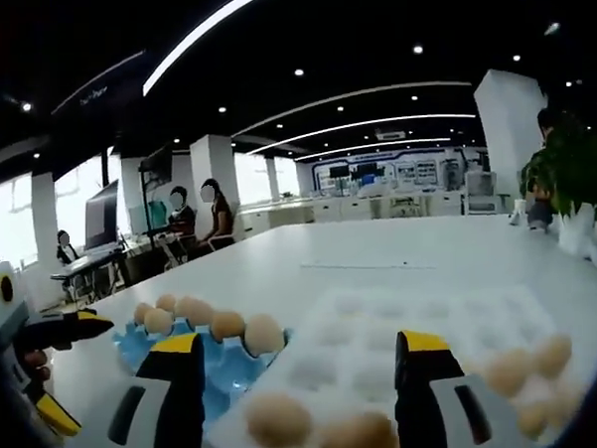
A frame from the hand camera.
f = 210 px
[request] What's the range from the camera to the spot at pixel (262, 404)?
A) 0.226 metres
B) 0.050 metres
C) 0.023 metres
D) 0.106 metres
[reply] D)
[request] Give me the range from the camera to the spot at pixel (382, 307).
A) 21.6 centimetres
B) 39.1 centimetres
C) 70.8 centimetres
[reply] A)
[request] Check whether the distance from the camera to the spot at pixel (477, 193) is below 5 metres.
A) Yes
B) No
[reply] A)
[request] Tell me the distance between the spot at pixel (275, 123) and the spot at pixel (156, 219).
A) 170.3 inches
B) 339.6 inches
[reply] A)
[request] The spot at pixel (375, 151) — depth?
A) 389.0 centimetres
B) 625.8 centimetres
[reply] B)
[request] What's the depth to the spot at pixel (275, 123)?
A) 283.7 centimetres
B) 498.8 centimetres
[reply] B)
